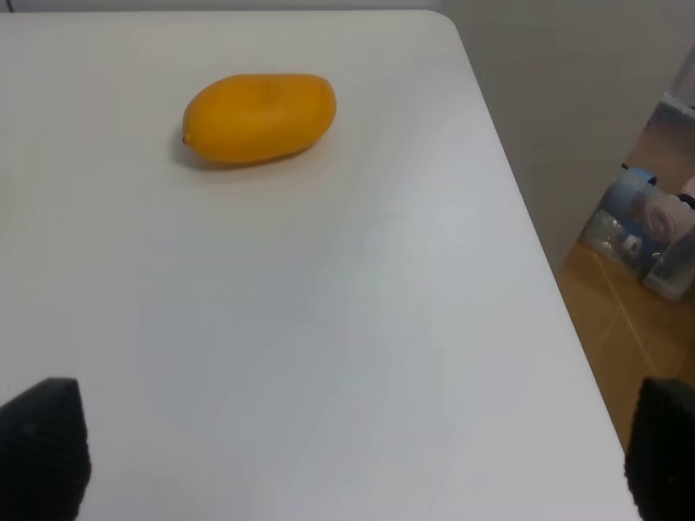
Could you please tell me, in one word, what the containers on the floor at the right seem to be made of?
Plastic
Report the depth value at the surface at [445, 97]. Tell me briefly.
I'd estimate 55.7 centimeters.
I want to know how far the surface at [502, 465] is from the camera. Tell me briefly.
Close to 35.4 centimeters.
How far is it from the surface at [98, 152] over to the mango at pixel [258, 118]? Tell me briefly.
~13.2 centimeters
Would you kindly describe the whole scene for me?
A single yellow-orange fruit that looks like a mango lies near the far side of a smooth white tabletop, which is otherwise empty. Two dark gripper fingers show at the lower left and lower right edges. Beyond the table on the right there is a brown floor with some clear containers holding assorted items.
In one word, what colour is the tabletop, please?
White
